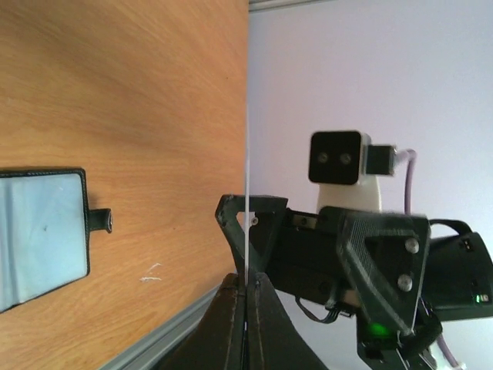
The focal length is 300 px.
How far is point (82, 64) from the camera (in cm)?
28.5
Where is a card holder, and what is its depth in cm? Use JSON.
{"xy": [47, 219], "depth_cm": 24.5}
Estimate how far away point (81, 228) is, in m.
0.28
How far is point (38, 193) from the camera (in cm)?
23.8
